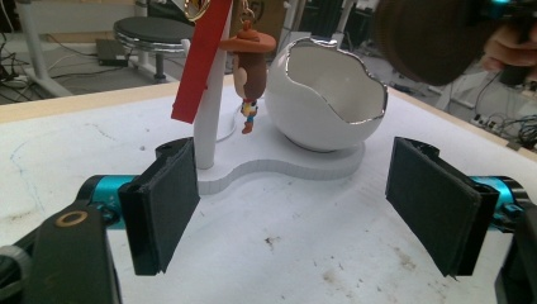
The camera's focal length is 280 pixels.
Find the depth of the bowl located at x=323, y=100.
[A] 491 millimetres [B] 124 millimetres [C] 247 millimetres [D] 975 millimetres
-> [C]
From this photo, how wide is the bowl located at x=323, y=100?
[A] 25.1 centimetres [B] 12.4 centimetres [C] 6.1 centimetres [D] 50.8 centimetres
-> [B]
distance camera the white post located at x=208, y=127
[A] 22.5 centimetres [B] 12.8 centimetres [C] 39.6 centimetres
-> [A]
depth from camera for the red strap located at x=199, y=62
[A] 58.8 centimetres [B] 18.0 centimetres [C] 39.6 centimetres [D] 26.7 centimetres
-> [B]
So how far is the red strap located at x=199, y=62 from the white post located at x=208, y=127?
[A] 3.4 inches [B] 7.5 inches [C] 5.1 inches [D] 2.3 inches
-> [D]
